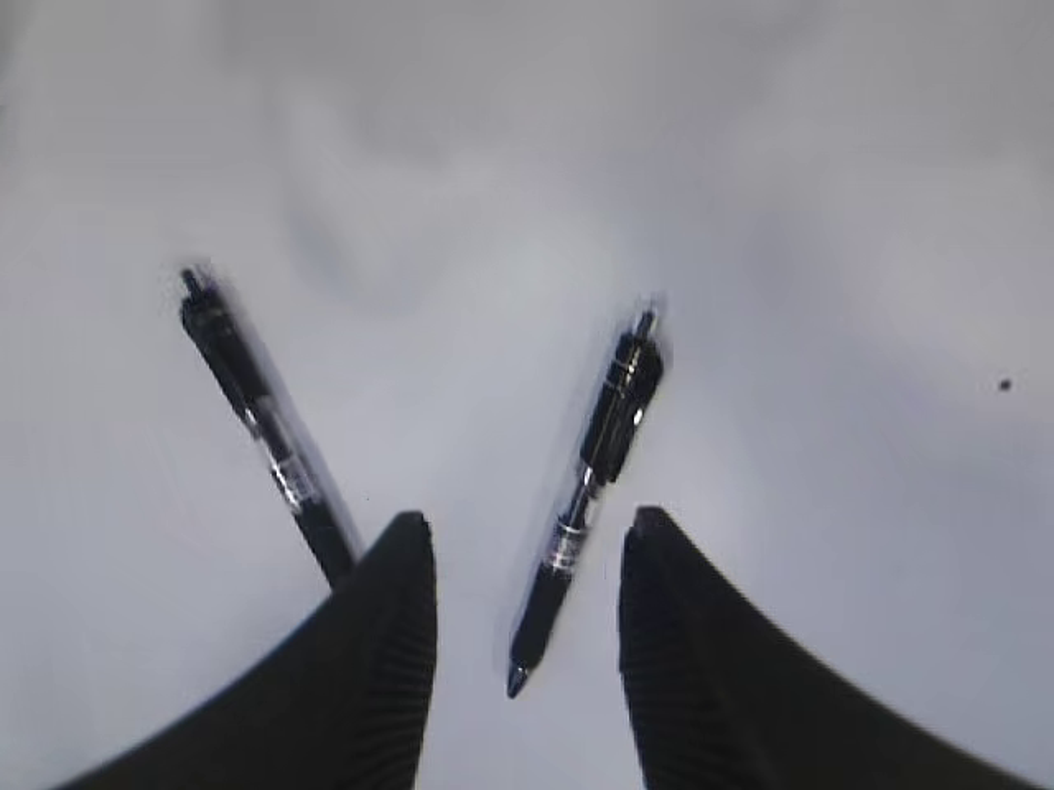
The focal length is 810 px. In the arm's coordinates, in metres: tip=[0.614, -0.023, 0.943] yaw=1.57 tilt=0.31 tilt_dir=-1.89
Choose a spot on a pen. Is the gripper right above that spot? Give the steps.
Pen: pixel (634, 371)
Where the gripper would land: (644, 307)
Offset right in the picture ≈ 0.000 m
Offset up in the picture ≈ -0.017 m
Picture right, in the arm's axes = (cos(yaw), sin(yaw)) = (cos(1.57), sin(1.57)) = (0.001, 1.000)
Picture up, in the arm's axes = (-sin(yaw), cos(yaw)) = (-1.000, 0.001)
Move = offset right × picture right + offset up × picture up = 0.000 × (0.001, 1.000) + (-0.017) × (-1.000, 0.001) = (0.017, 0.000) m
Target = tip + move = (0.614, -0.023) + (0.017, 0.000) = (0.631, -0.023) m
Length of the move = √(0.017² + 0.000²) = 0.017 m
Lined up (within 0.02 m)? 0.017 < 0.02, so yes
